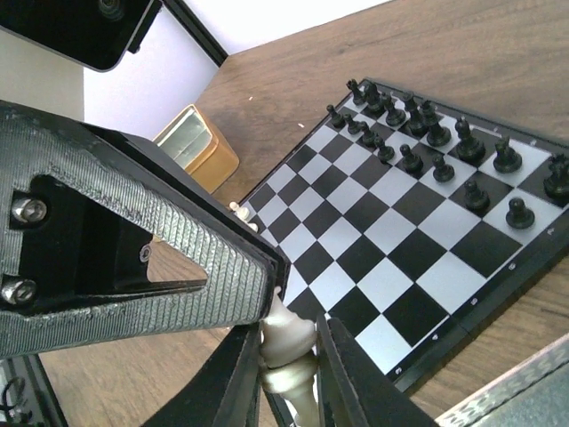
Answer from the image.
Out of the spot at pixel (428, 49) and the spot at pixel (492, 353), which one is the farther away? Answer in JSON.

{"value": "spot at pixel (428, 49)"}

When you look at this photo, can you tell me which of the two, the spot at pixel (235, 116) or the spot at pixel (547, 136), is positioned farther away from the camera that took it? Answer in JSON.

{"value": "spot at pixel (235, 116)"}

How far from the camera would you say the spot at pixel (97, 319) is (cm)? Answer in JSON.

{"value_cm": 8.6}

From the camera, how far is the spot at pixel (404, 335) (cm)? Answer in JSON.

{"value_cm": 23.0}

What depth would a depth sensor at the camera report for the spot at pixel (40, 114) (cm)? Answer in JSON.

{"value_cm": 8.8}

How far are the spot at pixel (547, 136) and the spot at pixel (235, 116) from each other (cm)? Answer in JSON.

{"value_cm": 47.1}

